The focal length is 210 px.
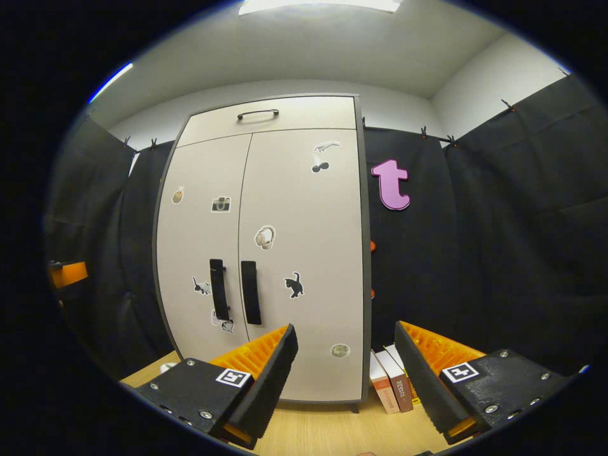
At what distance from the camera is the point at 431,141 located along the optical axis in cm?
94.6

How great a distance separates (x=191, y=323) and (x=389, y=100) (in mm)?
2332

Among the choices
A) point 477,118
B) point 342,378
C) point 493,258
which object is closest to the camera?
point 342,378

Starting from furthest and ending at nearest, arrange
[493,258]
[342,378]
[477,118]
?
[477,118], [493,258], [342,378]

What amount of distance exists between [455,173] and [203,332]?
1396 millimetres

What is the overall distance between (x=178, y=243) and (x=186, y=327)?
263 mm

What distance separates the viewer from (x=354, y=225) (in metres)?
0.402

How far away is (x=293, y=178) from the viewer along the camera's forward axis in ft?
1.426

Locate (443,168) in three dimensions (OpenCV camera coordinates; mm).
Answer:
(768, -400, 905)

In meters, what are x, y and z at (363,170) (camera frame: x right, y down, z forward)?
(0.128, -0.145, 0.417)

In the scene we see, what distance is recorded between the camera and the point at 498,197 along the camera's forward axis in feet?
2.000

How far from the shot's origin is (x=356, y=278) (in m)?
0.384

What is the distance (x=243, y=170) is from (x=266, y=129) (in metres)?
0.148

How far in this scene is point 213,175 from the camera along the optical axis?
0.465m

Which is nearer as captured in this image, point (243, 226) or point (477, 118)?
point (243, 226)

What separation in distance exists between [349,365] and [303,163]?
0.541 meters

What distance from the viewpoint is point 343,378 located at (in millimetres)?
354

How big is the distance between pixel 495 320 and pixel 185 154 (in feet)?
4.666

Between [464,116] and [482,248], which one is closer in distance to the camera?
[482,248]

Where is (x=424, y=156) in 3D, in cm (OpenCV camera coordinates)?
(65.3, -47.2, 92.8)

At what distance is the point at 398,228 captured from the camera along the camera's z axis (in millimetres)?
865

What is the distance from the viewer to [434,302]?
791 millimetres

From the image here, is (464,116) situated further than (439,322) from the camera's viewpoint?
Yes
